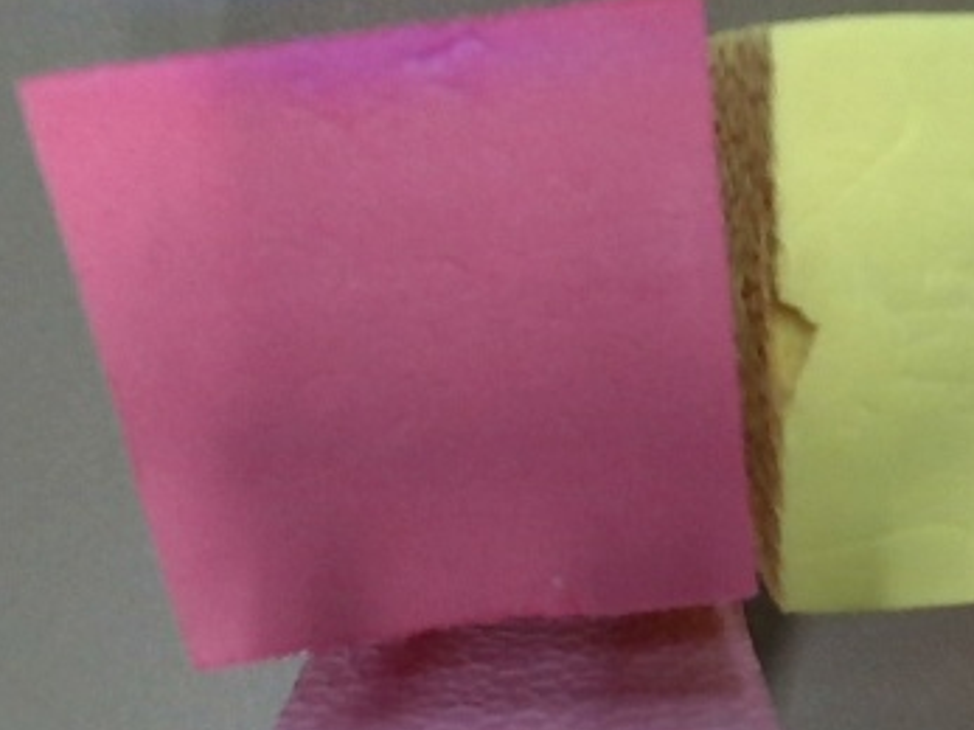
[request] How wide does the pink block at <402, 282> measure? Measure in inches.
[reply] ~2.2 inches
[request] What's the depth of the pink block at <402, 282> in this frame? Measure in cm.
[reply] ~9.7 centimetres
